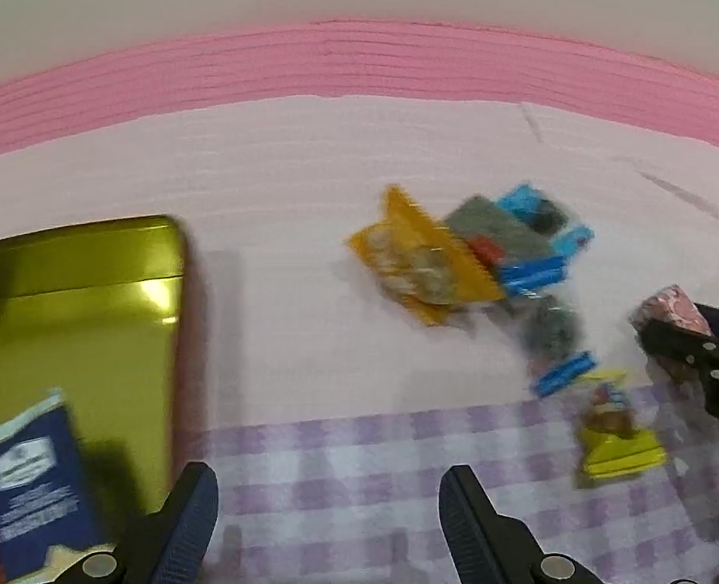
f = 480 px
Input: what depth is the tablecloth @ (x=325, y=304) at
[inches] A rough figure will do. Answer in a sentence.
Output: From the viewpoint of this photo, the tablecloth @ (x=325, y=304) is 10 in away.
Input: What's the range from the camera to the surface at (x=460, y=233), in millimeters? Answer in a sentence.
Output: The surface at (x=460, y=233) is at a depth of 244 mm.
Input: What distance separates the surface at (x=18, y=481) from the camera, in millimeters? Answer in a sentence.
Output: The estimated depth of the surface at (x=18, y=481) from the camera is 142 mm.
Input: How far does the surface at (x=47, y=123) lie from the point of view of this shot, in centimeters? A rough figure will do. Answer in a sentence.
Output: From the viewpoint of this photo, the surface at (x=47, y=123) is 33 cm away.
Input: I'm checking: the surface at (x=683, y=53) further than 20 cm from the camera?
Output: yep
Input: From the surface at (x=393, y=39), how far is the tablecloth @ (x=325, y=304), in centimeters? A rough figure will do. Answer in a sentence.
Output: The straight-line distance between the surface at (x=393, y=39) and the tablecloth @ (x=325, y=304) is 31 cm.
